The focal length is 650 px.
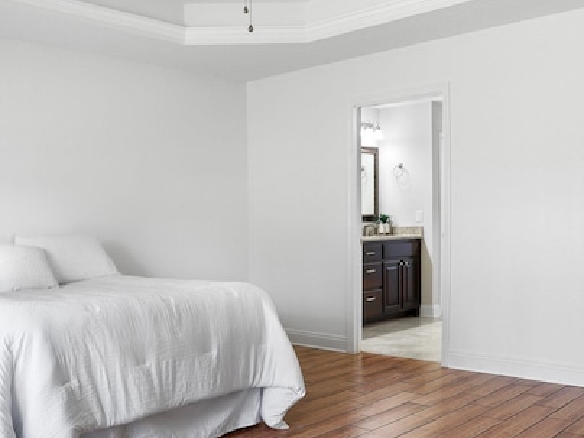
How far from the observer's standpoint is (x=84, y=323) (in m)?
2.67

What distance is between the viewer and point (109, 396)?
105 inches

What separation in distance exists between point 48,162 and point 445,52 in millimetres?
2985

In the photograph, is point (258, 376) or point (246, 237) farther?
point (246, 237)

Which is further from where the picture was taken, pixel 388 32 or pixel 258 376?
pixel 388 32

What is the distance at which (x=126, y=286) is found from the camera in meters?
3.61

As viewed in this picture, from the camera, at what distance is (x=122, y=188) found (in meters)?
5.05

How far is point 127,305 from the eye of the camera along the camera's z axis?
2.87 m

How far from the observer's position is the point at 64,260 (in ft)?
13.5

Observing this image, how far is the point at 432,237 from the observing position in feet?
23.9

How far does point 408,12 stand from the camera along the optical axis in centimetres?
424

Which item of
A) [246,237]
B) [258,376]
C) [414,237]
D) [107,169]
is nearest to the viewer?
[258,376]

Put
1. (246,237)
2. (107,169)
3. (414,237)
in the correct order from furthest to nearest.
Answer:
(414,237)
(246,237)
(107,169)

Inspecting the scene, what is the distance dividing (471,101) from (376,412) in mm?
2313

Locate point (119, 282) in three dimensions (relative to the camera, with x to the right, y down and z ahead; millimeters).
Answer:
(-1045, 385, 3873)

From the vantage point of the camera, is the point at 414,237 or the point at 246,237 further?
the point at 414,237

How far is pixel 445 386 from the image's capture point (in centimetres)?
422

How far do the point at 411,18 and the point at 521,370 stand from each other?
2.44m

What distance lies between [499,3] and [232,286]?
2.39m

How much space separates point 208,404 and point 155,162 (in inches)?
103

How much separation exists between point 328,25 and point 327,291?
2190 millimetres

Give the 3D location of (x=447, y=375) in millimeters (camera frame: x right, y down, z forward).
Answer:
(1051, 1062, 4538)

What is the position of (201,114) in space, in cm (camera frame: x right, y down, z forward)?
(-80, -91, 566)
